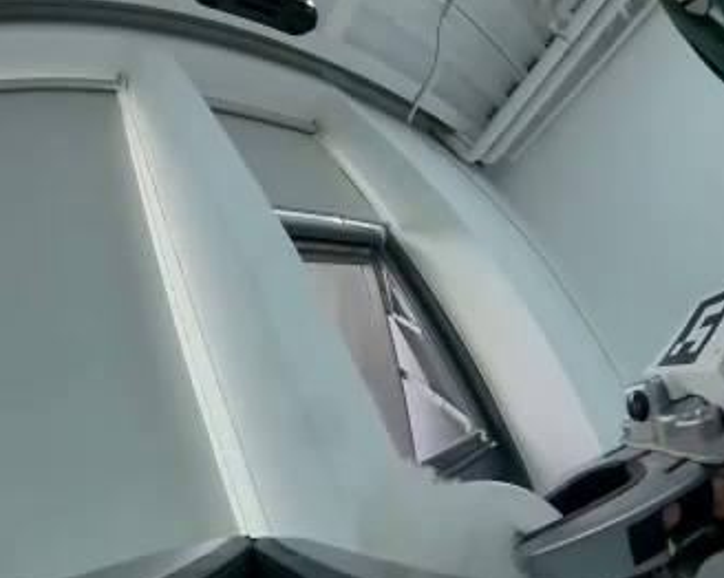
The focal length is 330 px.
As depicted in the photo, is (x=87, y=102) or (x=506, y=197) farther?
(x=506, y=197)

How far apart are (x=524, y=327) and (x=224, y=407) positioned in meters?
0.875

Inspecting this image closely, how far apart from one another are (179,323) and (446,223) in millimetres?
918

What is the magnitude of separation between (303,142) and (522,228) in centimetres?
116.9

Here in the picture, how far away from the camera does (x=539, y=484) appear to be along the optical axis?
2.918 feet

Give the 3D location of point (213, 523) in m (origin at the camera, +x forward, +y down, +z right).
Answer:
(0.321, 0.296, -0.173)

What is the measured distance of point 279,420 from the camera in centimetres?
33.2

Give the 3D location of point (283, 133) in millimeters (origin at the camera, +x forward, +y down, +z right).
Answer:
(1346, -645, -283)

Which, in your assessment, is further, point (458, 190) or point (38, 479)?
point (458, 190)

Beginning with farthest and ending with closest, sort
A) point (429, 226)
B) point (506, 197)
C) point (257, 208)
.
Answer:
point (506, 197) > point (429, 226) > point (257, 208)

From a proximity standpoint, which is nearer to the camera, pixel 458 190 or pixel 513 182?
pixel 458 190

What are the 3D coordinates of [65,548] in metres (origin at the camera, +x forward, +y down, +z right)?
(0.191, 0.278, -0.311)

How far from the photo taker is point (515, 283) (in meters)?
1.059

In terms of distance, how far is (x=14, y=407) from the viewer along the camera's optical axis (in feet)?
0.806

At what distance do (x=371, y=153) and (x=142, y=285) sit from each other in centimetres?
108.7

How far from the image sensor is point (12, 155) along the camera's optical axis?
48.9cm

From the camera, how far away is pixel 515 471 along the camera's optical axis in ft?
3.019

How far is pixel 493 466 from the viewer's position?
36.48 inches

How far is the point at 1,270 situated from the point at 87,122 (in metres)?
0.587

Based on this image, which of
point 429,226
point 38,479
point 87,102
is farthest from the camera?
point 429,226

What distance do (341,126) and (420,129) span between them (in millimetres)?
856

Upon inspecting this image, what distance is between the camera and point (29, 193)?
1.508 feet

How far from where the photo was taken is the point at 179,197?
21.23 inches
